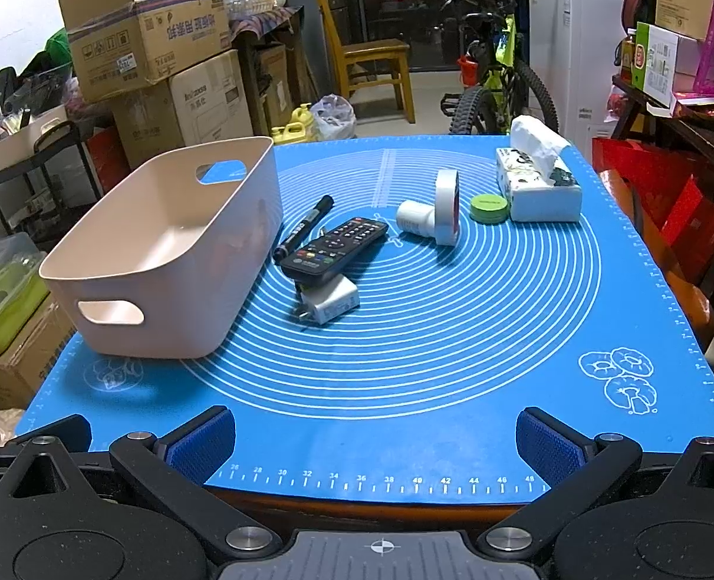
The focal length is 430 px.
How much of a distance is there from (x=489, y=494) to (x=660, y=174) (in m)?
1.15

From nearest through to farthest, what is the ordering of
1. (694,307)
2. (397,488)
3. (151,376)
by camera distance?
(397,488), (151,376), (694,307)

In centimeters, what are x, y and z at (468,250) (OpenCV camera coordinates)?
(12.3, -4.5, 48.0)

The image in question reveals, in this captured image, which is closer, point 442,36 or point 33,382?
point 33,382

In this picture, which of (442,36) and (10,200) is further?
(442,36)

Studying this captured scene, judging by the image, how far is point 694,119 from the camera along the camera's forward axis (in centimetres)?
77.6

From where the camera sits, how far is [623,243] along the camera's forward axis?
45.6cm

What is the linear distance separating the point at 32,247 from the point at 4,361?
1.046 ft

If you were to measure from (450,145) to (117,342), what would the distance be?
60.4cm

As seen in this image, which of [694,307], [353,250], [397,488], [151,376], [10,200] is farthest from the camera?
[10,200]

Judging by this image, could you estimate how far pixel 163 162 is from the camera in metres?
0.55

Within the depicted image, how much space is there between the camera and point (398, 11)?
109.34 inches

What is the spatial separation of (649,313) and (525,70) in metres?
1.32

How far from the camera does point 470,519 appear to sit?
0.837 feet

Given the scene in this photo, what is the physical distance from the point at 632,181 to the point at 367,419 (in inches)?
45.97

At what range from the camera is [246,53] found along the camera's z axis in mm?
1308

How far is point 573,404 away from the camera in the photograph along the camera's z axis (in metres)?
0.30

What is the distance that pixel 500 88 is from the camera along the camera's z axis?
109.9 cm

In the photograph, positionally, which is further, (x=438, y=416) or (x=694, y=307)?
(x=694, y=307)

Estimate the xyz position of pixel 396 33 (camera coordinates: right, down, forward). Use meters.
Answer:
(0.268, -1.914, 2.893)

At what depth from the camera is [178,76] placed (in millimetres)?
1015

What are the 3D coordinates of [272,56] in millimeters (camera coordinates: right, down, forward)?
(-356, -963, 1620)

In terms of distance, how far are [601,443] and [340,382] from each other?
0.934 feet
